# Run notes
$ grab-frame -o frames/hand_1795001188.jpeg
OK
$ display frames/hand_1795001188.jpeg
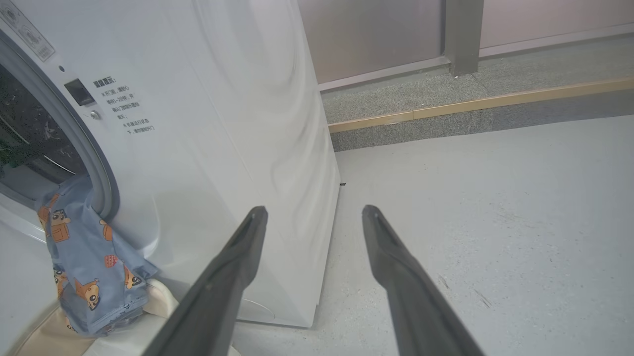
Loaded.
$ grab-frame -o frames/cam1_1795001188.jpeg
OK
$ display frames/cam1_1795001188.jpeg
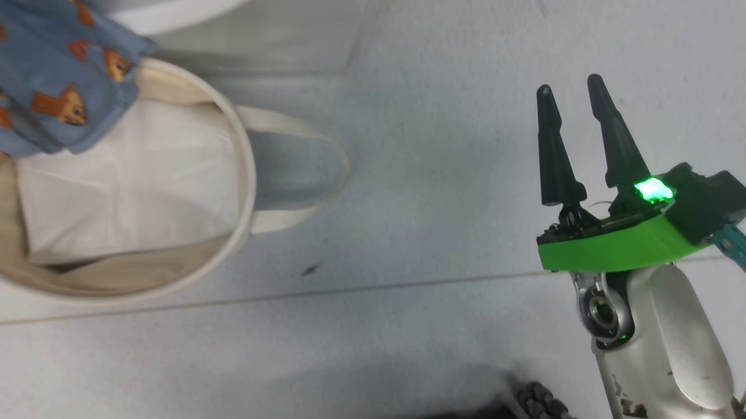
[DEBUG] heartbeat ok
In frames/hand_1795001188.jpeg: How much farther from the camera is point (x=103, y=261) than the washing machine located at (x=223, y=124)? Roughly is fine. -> 99 millimeters
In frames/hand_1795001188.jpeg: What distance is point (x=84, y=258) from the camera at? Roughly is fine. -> 341 millimeters
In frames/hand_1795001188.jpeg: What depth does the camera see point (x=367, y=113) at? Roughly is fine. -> 844 millimeters
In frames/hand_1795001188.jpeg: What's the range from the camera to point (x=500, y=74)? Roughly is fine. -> 813 millimeters
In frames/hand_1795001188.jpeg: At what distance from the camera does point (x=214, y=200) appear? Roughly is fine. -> 243 millimeters
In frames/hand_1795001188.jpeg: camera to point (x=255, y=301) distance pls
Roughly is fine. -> 382 millimeters
